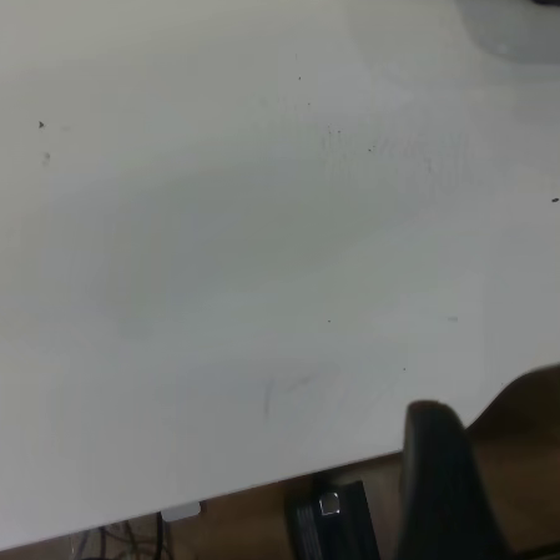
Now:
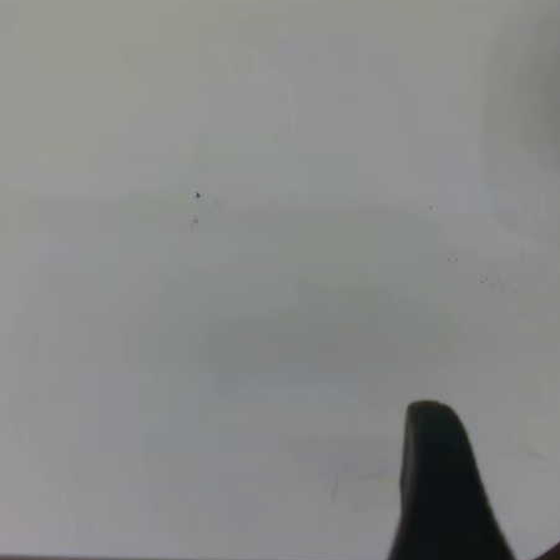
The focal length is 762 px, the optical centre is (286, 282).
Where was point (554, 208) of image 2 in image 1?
[430, 48]
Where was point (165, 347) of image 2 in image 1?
[53, 306]
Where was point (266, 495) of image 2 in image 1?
[200, 433]
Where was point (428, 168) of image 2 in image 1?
[288, 33]
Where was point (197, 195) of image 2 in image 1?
[40, 124]
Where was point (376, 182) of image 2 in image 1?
[235, 63]
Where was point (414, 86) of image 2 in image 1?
out of view
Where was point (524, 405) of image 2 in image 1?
[438, 272]
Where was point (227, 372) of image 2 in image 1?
[128, 316]
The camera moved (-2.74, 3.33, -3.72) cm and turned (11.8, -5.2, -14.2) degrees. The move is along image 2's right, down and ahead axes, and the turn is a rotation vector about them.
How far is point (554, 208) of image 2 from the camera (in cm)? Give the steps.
Match in image 1: (430, 48)
Lens distortion: small
Without the rotation = (430, 48) rotated by (-11.8, 5.2, 14.2) degrees = (530, 257)
Shift in y = 257 - 208 = 49 px
Pixels from centre = 257 - 282 = -25 px
Depth = (focal length × move down - pixels from centre × move ahead) / shift = (762 × 3.33 - (-25) × (-3.72)) / 49 = (2537.46 - 93) / 49 = 2444.46 / 49 = 49.9 cm
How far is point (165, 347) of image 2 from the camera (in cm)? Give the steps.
Match in image 1: (53, 306)
Lens distortion: small
Without the rotation = (53, 306) rotated by (-11.8, 5.2, 14.2) degrees = (104, 412)
Shift in y = 412 - 347 = 65 px
Pixels from centre = 412 - 282 = 130 px
Depth = (focal length × move down - pixels from centre × move ahead) / shift = (762 × 3.33 - 130 × (-3.72)) / 65 = (2537.46 - (-483.6)) / 65 = 3021.06 / 65 = 46.5 cm
